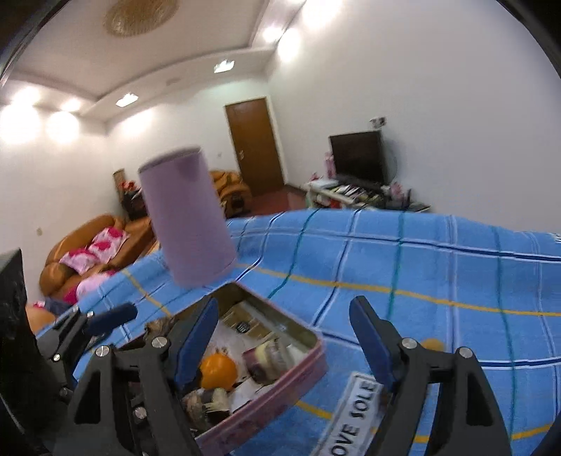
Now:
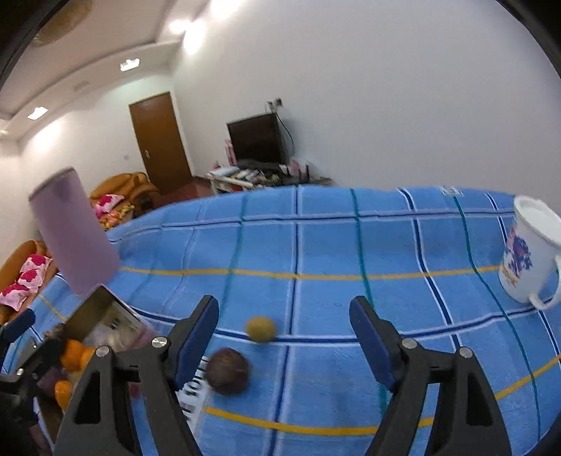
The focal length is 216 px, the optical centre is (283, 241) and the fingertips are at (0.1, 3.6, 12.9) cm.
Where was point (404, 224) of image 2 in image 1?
[532, 266]
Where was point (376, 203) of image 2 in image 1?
[512, 243]
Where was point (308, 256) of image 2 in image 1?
[461, 285]
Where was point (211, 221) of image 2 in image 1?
[365, 235]
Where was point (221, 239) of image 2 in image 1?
[379, 256]
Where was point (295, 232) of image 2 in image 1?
[450, 260]
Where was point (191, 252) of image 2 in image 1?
[344, 264]
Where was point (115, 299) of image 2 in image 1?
[252, 300]
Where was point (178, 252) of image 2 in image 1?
[327, 261]
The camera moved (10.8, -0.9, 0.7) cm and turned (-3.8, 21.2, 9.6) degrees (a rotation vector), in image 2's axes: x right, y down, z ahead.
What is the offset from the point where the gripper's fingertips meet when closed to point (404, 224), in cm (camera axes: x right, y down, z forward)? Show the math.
Match in image 1: (532, 266)
Lens distortion: too large to triangulate
Depth ≈ 23.5 cm
Right of the camera ≈ 14.9 cm
Down from the camera ≈ -2.1 cm
From the fingertips = (right, down, depth) − fingertips = (14.9, -2.1, 23.5) − (0.1, 3.6, 12.9) = (14.8, -5.7, 10.6) cm
Between the fingers? no
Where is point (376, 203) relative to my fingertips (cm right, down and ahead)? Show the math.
Match in image 1: (512, 243)
Lens distortion: too large to triangulate
Depth ≈ 25.6 cm
Right of the camera ≈ 11.9 cm
Down from the camera ≈ -4.9 cm
From the fingertips = (right, down, depth) − fingertips = (11.9, -4.9, 25.6) − (0.1, 3.6, 12.9) = (11.8, -8.5, 12.7) cm
Between the fingers? no
